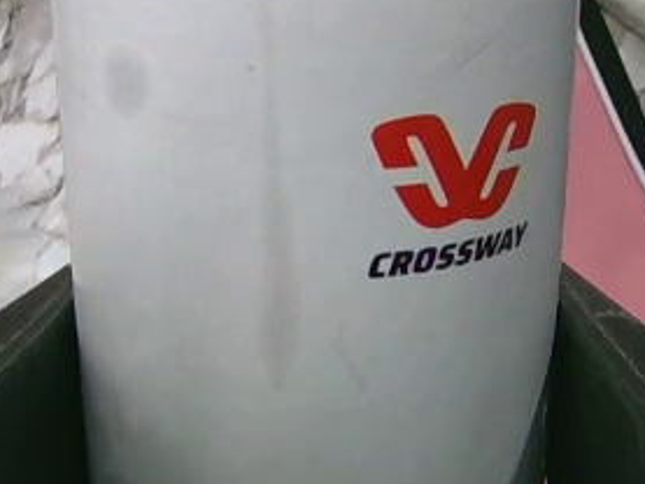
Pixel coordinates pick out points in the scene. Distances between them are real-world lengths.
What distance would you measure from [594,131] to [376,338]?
24.8 cm

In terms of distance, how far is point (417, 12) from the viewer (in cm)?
8.3

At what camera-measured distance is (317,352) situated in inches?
3.68

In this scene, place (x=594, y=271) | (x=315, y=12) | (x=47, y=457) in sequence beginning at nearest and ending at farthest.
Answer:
(x=315, y=12), (x=47, y=457), (x=594, y=271)

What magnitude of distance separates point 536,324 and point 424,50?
0.129 feet

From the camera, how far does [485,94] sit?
3.51 inches

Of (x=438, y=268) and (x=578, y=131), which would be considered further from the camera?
(x=578, y=131)

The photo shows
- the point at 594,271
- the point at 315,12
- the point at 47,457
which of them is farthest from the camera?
the point at 594,271

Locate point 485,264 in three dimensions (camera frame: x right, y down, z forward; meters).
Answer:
(0.017, 0.002, 0.096)

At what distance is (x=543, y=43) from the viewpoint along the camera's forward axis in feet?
0.31

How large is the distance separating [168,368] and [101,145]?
25 millimetres

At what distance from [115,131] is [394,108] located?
0.095 feet

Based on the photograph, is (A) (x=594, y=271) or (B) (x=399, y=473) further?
(A) (x=594, y=271)

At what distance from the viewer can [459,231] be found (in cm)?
9.3

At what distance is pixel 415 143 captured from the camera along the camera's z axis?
0.09m

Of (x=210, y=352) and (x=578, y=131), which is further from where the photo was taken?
(x=578, y=131)

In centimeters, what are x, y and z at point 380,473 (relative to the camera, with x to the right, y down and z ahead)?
(0.6, 2.4, 9.9)

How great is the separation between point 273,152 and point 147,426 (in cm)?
3.6

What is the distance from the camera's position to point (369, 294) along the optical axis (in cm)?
9.2

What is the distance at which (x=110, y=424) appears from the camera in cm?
10.9

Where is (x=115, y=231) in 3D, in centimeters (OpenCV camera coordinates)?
(-2.2, -0.1, 9.8)

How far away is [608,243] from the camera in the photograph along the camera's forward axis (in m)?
0.31

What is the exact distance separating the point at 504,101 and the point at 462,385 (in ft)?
0.10
